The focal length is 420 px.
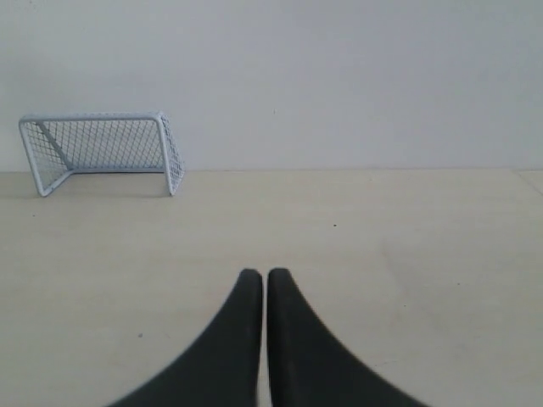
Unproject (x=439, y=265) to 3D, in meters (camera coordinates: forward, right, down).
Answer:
(0.462, 0.185, 0.088)

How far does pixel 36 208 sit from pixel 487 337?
0.582 m

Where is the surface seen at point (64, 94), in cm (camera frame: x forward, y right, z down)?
(64.4, -31.3, -13.9)

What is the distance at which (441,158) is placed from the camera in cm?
66.6

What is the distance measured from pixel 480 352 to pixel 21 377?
0.384 meters

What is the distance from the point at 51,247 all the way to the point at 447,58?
1.897 feet

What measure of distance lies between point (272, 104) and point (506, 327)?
0.414 meters

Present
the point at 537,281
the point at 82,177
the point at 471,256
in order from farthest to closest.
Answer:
the point at 82,177
the point at 471,256
the point at 537,281

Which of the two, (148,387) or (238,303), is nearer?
(148,387)

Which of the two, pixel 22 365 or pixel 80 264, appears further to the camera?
pixel 80 264

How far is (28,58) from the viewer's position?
61.9 cm

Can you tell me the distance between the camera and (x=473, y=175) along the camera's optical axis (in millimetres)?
659

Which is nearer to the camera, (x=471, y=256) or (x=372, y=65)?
(x=471, y=256)

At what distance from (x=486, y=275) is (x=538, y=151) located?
315mm

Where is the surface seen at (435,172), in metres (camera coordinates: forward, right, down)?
(0.672, 0.264, -0.021)

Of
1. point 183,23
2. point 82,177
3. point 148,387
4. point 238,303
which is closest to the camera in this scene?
point 148,387

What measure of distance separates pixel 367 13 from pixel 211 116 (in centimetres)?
26.7

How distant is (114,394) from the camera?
33.2 centimetres

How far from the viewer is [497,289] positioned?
42.5cm

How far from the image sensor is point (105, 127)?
650 millimetres

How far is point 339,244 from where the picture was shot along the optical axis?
0.501 m

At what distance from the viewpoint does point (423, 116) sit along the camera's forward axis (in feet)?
2.073

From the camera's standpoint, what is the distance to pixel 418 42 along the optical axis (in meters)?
0.580
